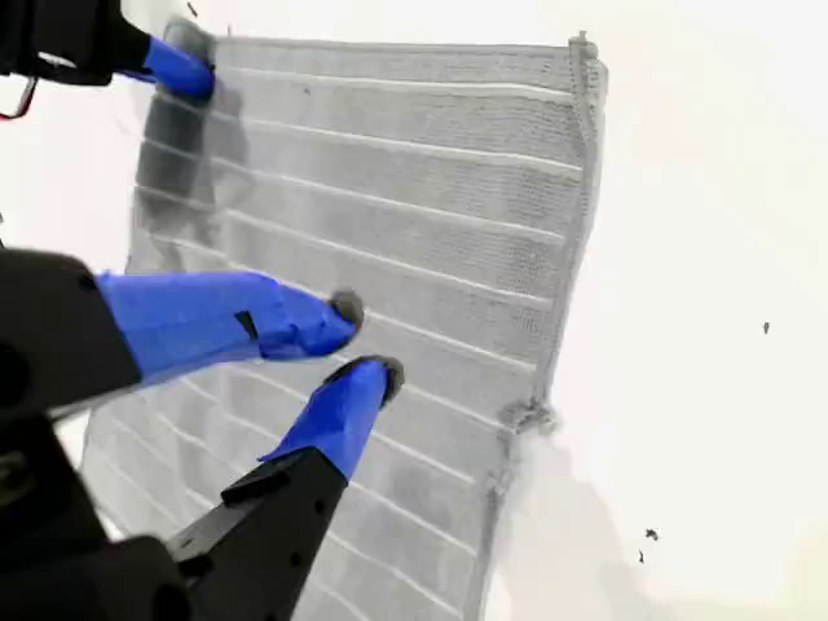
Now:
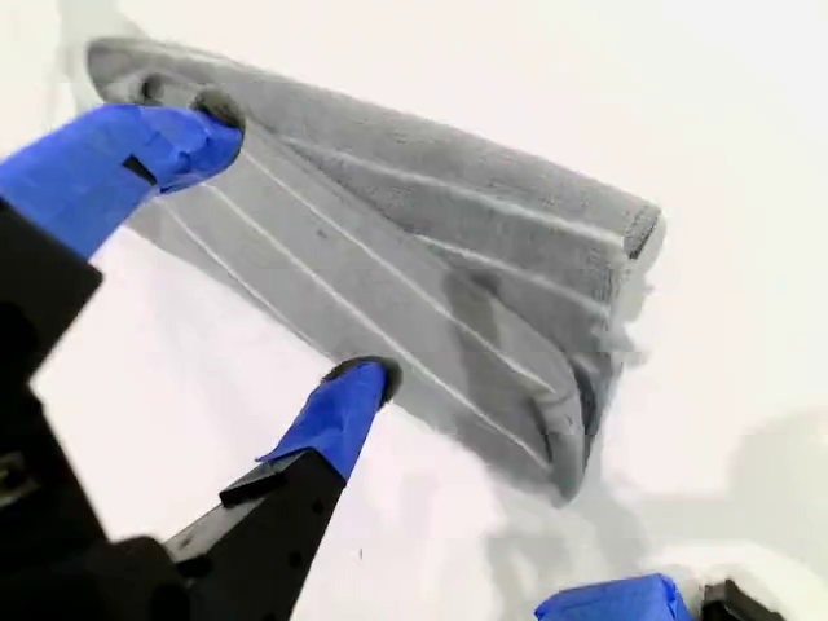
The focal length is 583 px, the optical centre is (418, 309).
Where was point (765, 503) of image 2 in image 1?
out of view
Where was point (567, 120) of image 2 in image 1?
[605, 433]
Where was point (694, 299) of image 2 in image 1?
out of view
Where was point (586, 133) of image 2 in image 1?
[627, 452]
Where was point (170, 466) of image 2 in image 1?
out of view
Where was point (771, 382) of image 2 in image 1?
out of view
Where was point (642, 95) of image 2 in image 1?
[689, 425]
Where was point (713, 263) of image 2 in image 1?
out of view
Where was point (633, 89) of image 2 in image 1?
[679, 417]
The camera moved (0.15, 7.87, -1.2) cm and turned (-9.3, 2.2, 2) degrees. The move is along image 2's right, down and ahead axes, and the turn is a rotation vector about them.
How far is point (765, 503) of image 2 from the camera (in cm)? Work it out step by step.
In image 1: out of view, so can't triangulate
Estimated depth ≈ 20.0 cm
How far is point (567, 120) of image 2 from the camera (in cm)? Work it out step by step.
In image 1: (605, 433)
Lens distortion: small
With the camera's turn undone = (605, 433) rotated by (9.3, -2.2, -2) degrees = (580, 330)
Shift in y = 330 - 120 = 210 px
Pixels from centre = 330 - 309 = 21 px
Depth = (focal length * move down - pixels from centre * move ahead) / shift = (583 * 7.87 - 21 * (-1.2)) / 210 = (4588.21 - (-25.2)) / 210 = 4613.41 / 210 = 22.0 cm
